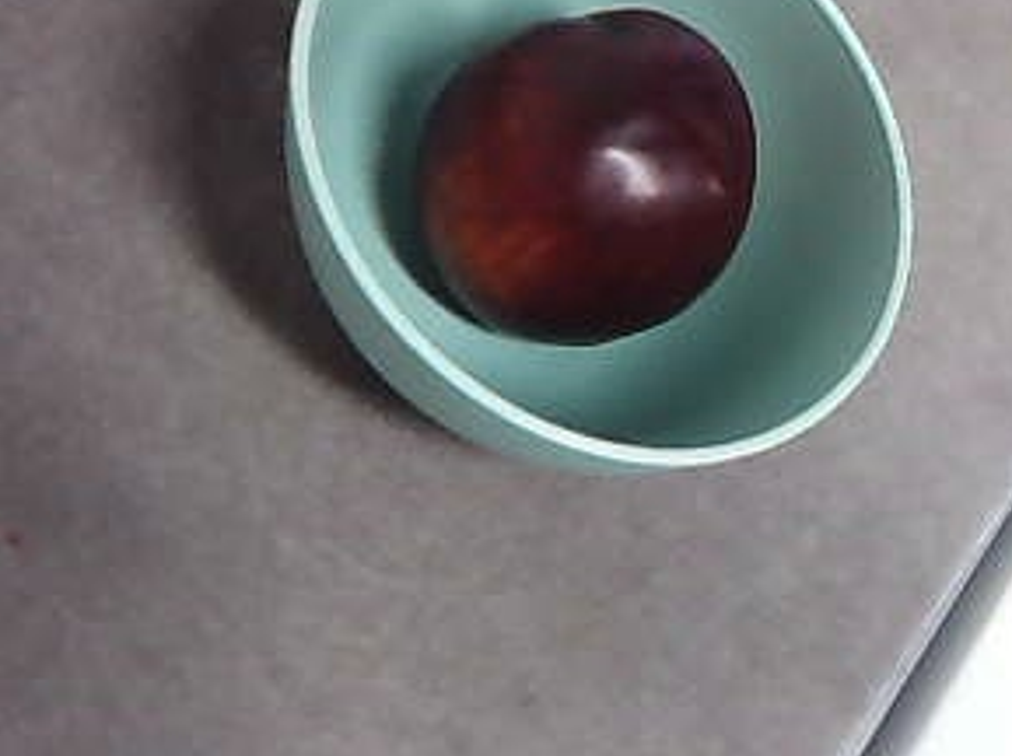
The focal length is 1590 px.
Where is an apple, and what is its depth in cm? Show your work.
Pixel: (586, 148)
Edges: (421, 175), (754, 175)
Apparent size = 754 - 421 = 333 px
Real size ≈ 6.1 cm
Depth = focal length × real size / apparent size = 1590 × 6.1 / 333 = 29.1 cm
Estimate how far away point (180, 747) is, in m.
0.27
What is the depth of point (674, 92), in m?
0.28
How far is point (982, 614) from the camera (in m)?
0.36
